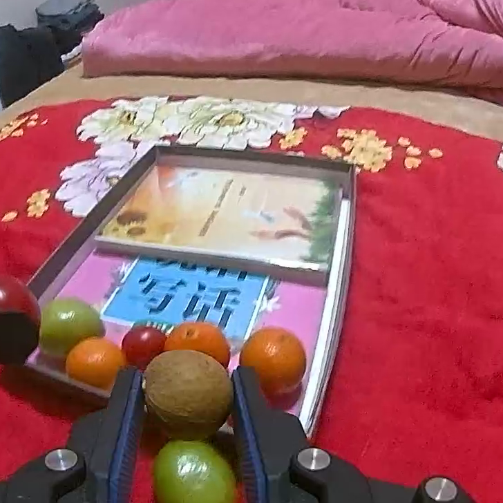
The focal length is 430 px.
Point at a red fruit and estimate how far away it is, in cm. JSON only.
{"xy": [142, 342], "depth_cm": 27.0}
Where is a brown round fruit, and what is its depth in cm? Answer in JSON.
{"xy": [188, 389], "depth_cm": 10.6}
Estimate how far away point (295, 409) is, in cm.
24.3
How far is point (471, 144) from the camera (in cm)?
42.8
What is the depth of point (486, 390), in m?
0.22
